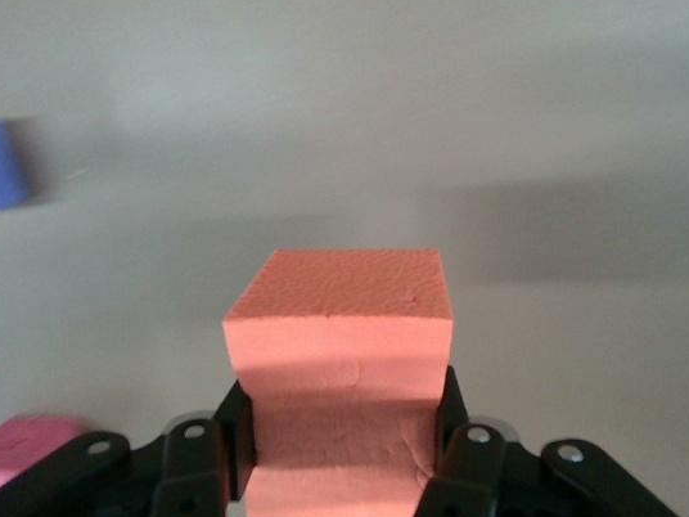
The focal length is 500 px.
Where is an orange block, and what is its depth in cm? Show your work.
Location: (338, 335)
Opposite edges: (243, 385), (442, 385)
Apparent size = 442 - 243 = 199 px
Actual size ≈ 5.4 cm
Depth = focal length × actual size / apparent size = 500 × 5.4 / 199 = 13.6 cm
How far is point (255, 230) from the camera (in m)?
0.333
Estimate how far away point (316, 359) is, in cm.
13.1
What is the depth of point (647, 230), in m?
0.298
